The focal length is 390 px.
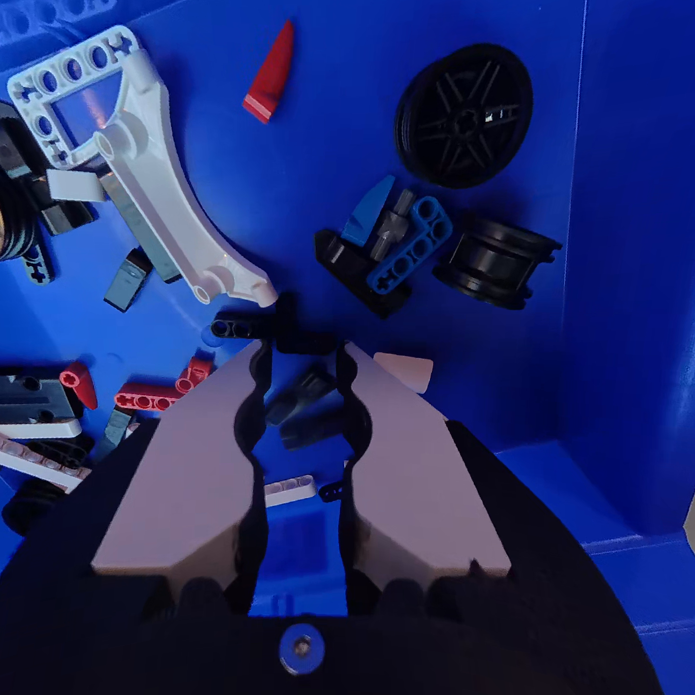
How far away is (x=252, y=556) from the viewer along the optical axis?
0.230ft

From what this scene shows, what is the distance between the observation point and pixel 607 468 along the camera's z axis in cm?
15.5

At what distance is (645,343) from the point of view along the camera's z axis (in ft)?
0.408

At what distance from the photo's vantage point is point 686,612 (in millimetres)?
129

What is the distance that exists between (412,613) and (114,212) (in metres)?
0.139

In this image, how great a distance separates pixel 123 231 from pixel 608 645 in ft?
0.511

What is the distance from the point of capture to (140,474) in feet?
0.240

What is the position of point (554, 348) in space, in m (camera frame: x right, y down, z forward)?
(0.079, 0.002, 0.165)

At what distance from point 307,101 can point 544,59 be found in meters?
0.065

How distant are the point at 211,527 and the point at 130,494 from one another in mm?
19

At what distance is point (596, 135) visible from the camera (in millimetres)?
124

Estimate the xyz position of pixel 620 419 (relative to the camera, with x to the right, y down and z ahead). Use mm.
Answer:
(91, 26, 142)

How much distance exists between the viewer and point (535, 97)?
0.125 metres

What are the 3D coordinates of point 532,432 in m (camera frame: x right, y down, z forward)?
(0.081, 0.040, 0.184)

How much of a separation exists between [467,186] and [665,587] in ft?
0.472

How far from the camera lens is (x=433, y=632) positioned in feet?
0.165

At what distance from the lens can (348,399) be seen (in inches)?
4.08

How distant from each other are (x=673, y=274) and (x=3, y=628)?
6.10 inches
